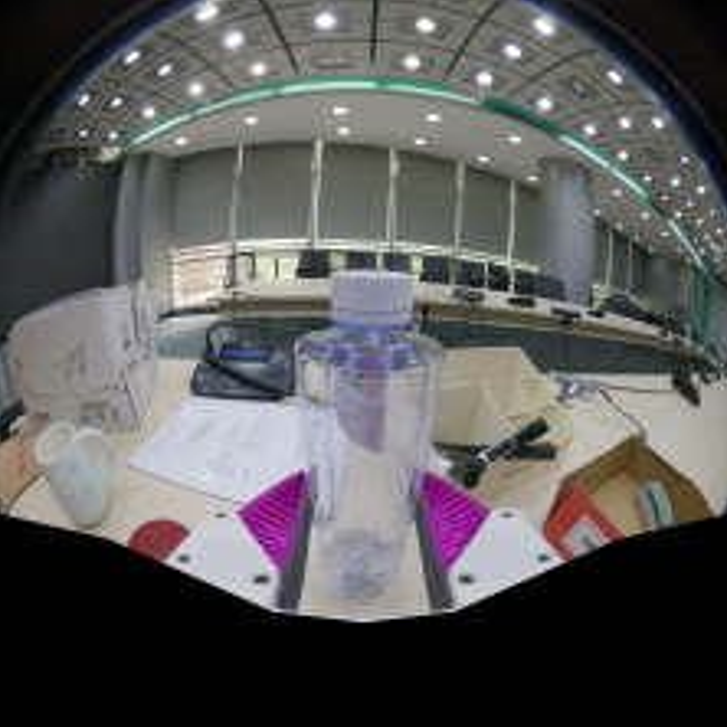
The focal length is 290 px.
<question>What depth would a depth sensor at the camera report for the desk near <171, 394>?</question>
<answer>About 0.450m.</answer>
<question>Which is the closer of the two, point <178, 525> or point <204, 391>?</question>
<answer>Point <178, 525>.</answer>
<question>Please tell me the depth of point <312, 237> as seen from the camera.</question>
<answer>About 4.471m.</answer>
